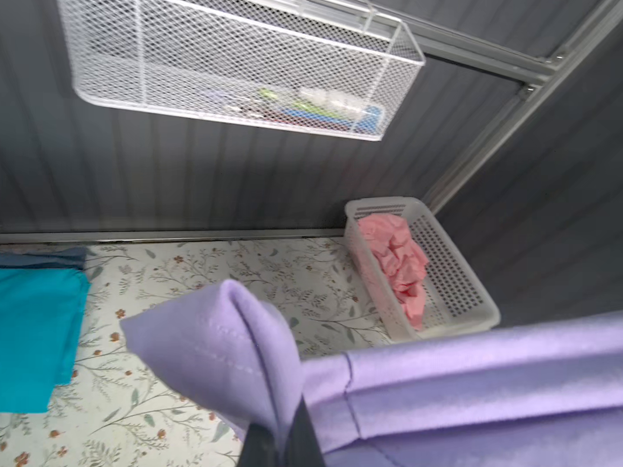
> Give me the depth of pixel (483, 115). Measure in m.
That's 0.678 m.
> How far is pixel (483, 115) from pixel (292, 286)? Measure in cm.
roughly 53.7 cm
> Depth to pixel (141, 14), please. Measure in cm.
It's about 24.2 cm away.
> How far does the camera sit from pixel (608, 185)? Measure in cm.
It's 56.1 cm away.
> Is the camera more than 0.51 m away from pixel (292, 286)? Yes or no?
yes
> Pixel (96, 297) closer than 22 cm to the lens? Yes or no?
no
